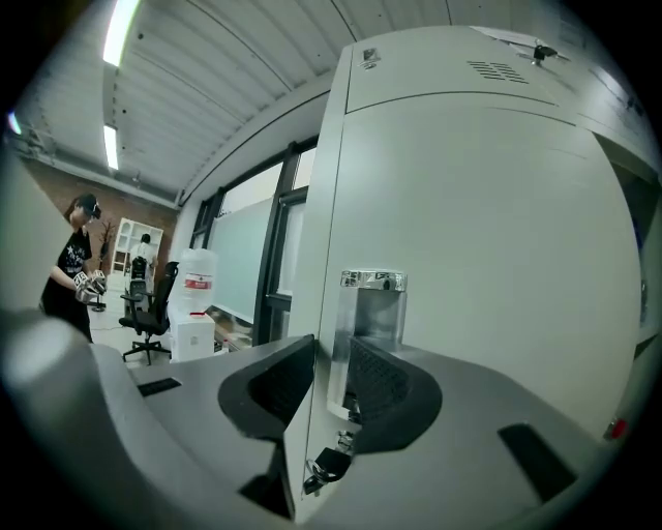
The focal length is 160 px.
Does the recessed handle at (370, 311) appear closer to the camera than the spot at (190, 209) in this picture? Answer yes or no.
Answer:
Yes
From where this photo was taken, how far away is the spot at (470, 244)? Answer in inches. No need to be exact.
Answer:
3
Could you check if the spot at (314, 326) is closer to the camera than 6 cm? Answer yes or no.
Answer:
No
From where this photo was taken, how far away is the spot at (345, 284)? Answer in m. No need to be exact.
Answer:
0.11
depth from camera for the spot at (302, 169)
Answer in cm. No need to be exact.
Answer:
136
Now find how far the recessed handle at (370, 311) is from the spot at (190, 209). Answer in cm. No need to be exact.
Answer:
386
